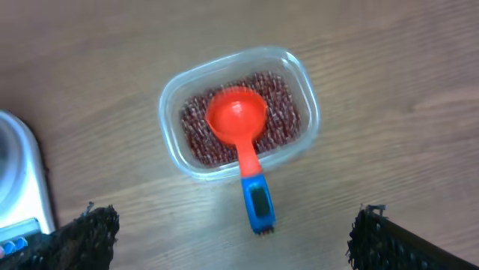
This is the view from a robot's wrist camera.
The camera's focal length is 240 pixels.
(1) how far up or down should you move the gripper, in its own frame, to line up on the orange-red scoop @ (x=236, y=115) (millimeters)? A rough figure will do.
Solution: Shift 28mm down.
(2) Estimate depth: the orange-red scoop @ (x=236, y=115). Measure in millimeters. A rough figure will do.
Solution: The orange-red scoop @ (x=236, y=115) sits about 284mm away.
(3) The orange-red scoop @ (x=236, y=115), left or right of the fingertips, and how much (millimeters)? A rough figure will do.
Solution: Something like 3mm left.
